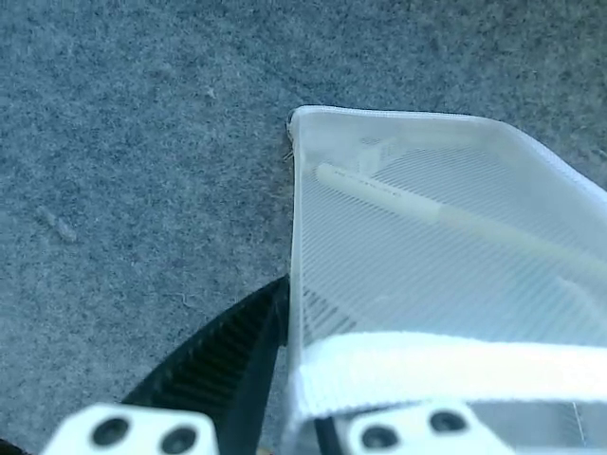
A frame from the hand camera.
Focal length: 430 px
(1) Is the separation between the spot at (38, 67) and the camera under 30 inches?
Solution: Yes
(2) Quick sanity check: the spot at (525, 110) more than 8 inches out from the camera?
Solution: Yes
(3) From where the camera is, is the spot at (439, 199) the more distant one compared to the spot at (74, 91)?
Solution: No
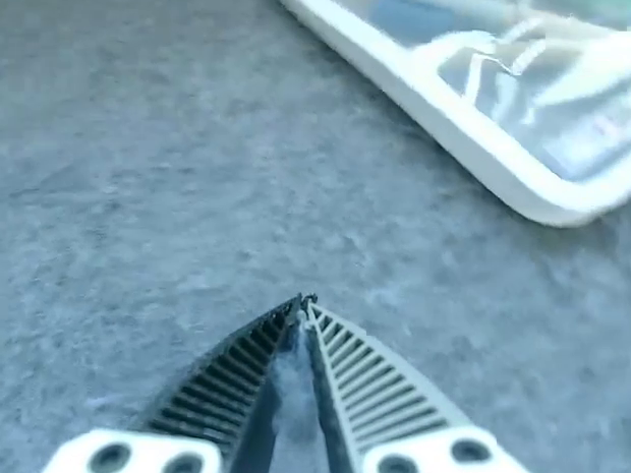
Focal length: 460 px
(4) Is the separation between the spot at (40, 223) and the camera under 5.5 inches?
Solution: No
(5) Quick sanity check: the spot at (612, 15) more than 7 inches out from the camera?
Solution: Yes
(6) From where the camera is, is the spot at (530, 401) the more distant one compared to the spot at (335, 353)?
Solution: Yes
